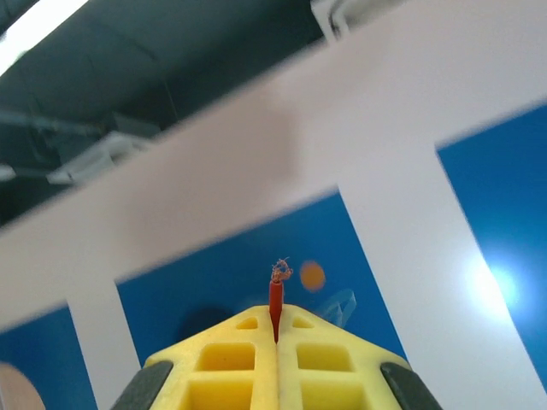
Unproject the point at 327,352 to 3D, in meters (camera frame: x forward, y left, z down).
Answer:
(0.072, -0.012, 0.032)

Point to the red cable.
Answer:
(275,299)

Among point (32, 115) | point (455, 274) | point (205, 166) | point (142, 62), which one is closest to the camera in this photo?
point (455, 274)

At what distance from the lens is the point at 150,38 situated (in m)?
2.453

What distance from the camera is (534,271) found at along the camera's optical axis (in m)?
0.365

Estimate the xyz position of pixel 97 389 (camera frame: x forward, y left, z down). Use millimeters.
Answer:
(596, 313, 330)

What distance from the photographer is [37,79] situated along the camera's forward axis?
7.115 feet

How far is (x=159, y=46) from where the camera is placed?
8.216ft

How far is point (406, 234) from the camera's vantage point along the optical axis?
41.1cm

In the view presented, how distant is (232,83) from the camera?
244.8 centimetres

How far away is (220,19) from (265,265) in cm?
244.5

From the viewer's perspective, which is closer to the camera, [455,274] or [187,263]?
[455,274]

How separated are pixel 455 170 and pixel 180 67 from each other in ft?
8.403

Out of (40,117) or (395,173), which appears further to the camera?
(40,117)

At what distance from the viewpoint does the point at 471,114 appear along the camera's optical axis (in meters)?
0.385

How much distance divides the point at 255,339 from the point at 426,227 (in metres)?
0.381

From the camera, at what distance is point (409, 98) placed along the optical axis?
0.409m

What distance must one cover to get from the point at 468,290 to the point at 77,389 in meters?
0.674
